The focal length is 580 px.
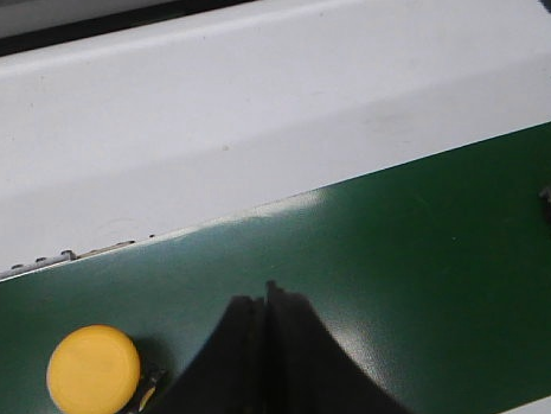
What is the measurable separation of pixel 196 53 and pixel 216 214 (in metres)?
0.130

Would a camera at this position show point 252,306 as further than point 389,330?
No

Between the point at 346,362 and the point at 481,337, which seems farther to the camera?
the point at 481,337

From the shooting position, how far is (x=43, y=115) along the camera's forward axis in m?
0.427

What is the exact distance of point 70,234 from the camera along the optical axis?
15.75 inches

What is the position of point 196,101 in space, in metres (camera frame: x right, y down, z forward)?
(-0.060, -0.079, 0.435)

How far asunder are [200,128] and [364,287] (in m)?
0.177

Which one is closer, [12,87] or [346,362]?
[346,362]

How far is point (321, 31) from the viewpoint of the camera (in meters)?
0.457

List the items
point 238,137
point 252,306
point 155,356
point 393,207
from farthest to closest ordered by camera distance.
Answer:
1. point 238,137
2. point 393,207
3. point 155,356
4. point 252,306

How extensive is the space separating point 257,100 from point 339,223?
0.142 metres

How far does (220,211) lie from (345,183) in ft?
0.337

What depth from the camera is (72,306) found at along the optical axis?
320 mm

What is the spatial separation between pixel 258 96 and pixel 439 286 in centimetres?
19.7

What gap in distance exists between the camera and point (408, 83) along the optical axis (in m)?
0.445

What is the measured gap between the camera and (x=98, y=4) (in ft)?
1.397

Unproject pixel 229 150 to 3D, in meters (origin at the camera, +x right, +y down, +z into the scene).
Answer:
(-0.034, -0.042, 0.424)

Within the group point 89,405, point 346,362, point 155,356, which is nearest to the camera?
point 346,362

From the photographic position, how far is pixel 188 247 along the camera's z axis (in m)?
0.332

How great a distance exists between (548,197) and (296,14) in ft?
0.776

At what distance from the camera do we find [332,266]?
0.333 metres

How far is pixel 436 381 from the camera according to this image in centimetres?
31.6

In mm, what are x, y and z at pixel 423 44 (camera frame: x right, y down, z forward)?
(115, -127, 456)
